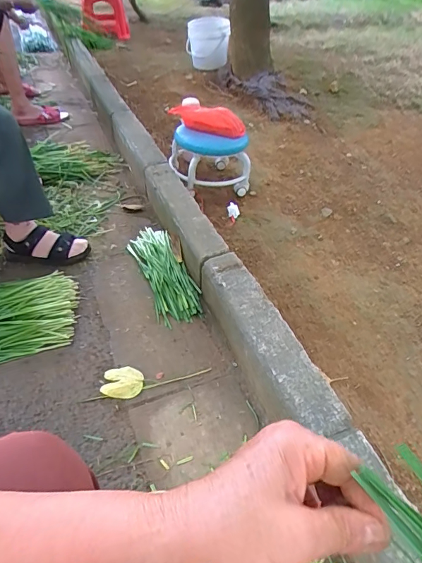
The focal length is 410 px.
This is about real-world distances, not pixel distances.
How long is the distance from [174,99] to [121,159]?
59.1 cm

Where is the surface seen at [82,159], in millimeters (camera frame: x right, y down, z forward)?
(-482, -458, 1516)

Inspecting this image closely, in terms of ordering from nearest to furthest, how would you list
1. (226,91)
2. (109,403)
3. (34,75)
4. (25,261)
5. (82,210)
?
(109,403)
(25,261)
(82,210)
(226,91)
(34,75)

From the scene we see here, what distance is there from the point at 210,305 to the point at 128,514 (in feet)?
2.58

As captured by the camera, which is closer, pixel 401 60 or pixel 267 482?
pixel 267 482

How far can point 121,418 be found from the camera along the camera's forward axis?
2.665 feet

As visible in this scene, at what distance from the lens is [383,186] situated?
58.32 inches

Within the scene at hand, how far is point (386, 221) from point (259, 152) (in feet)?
1.82

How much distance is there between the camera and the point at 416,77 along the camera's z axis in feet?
7.33

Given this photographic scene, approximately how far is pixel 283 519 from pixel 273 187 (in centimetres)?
134.7

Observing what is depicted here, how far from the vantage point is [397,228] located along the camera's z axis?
1294 millimetres

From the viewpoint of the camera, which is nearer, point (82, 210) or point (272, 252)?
point (272, 252)

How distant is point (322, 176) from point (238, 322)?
35.31 inches

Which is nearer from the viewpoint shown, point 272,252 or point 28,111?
point 272,252

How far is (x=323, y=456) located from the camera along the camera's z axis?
0.22m

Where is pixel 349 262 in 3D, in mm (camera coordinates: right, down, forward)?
(401, -56, 1172)

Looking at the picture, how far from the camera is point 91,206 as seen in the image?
1.35 metres

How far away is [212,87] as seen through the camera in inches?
75.47

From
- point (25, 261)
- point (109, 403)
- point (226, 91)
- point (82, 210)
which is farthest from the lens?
point (226, 91)

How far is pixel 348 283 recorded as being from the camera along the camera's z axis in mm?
1103

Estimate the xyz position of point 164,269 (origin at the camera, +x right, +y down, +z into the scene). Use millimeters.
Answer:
(-125, -31, 1080)

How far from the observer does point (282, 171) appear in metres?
1.51

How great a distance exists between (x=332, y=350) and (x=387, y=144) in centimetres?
119.3
